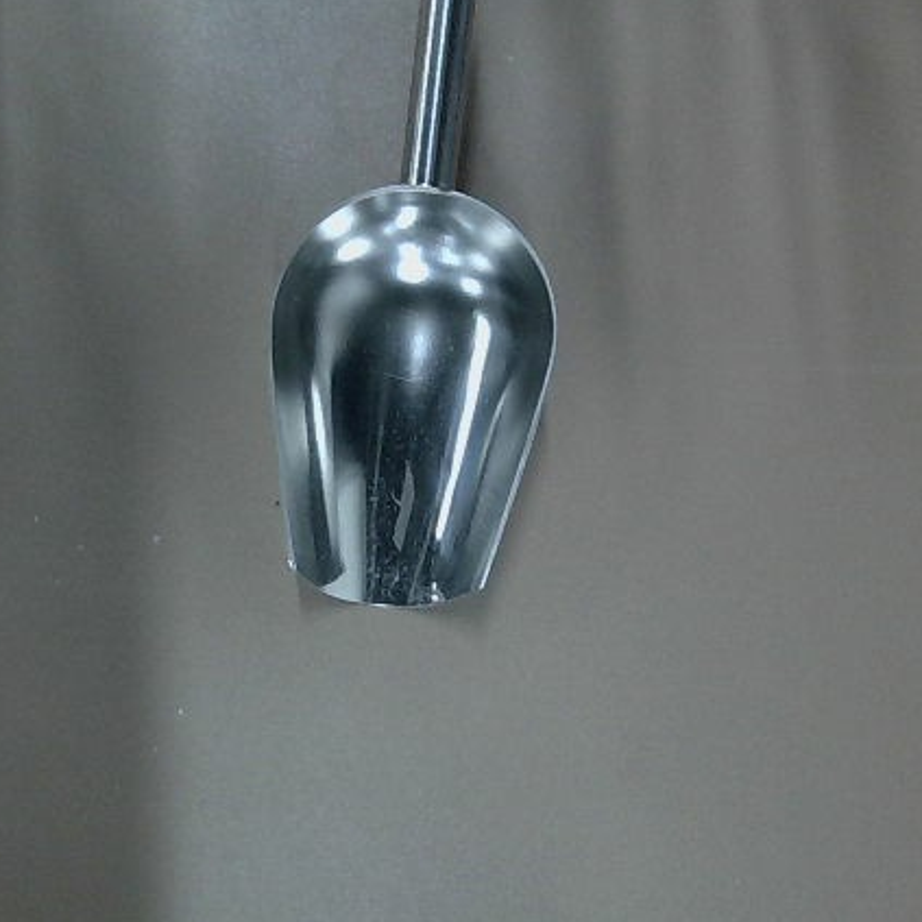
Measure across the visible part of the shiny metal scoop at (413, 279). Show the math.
True size ~ 18.5 cm
Opposite edges: (413, 70), (413, 607)
Size in the image = 607 - 70 = 537 px
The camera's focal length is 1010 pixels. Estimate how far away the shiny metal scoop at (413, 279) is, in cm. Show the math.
Depth = focal length * true size / size in the image = 1010 * 18.5 / 537 = 34.8 cm
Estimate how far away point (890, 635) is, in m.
0.387
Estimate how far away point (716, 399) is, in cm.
38.5
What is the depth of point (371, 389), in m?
0.343
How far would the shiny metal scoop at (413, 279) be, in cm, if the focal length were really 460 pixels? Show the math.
Depth = focal length * true size / size in the image = 460 * 18.5 / 537 = 15.8 cm
